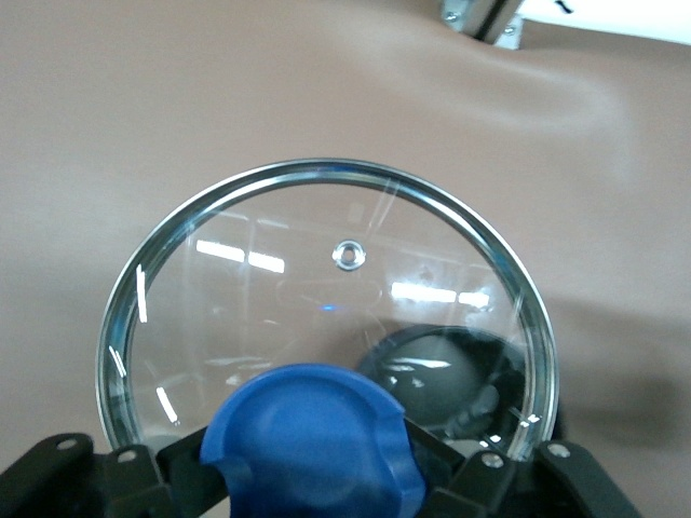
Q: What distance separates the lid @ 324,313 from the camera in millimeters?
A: 350
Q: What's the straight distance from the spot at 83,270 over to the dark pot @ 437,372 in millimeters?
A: 332
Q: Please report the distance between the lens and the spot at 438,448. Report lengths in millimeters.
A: 115
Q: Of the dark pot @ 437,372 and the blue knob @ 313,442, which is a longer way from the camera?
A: dark pot
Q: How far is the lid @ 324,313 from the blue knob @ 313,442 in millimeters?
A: 243
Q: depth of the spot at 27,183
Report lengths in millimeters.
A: 391
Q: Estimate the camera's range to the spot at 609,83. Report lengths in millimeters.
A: 416
